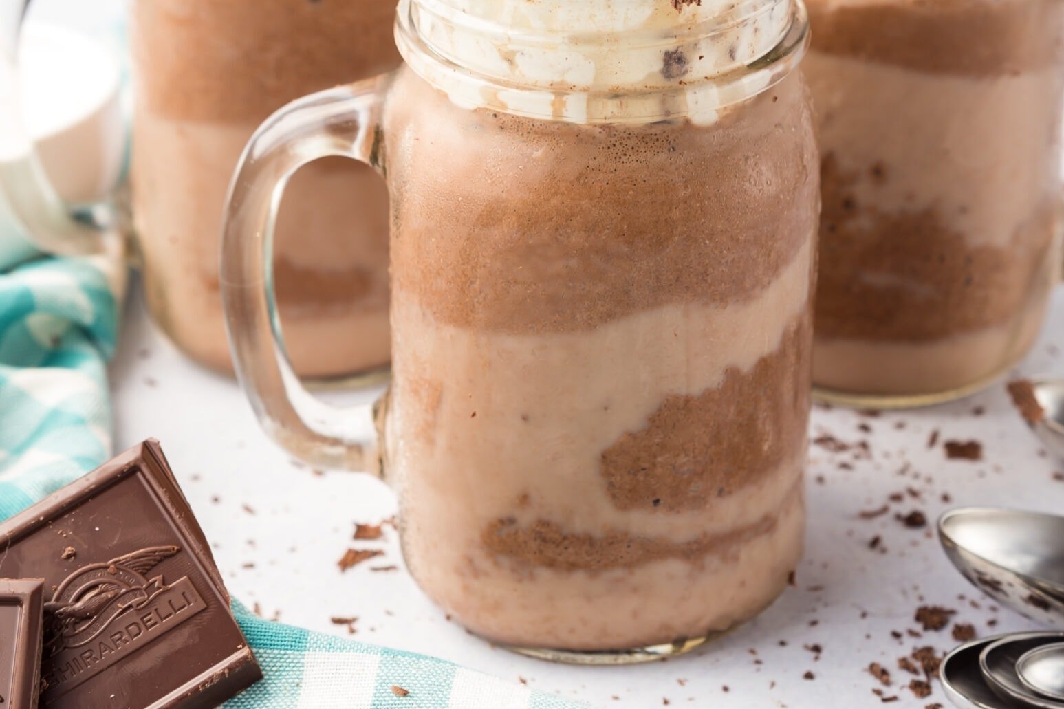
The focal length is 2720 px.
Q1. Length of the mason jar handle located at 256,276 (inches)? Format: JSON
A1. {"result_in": 2.8}

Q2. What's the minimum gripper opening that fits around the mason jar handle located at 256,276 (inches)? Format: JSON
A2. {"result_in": 1.4}

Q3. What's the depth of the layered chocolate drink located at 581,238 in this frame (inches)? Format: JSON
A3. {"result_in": 19.5}

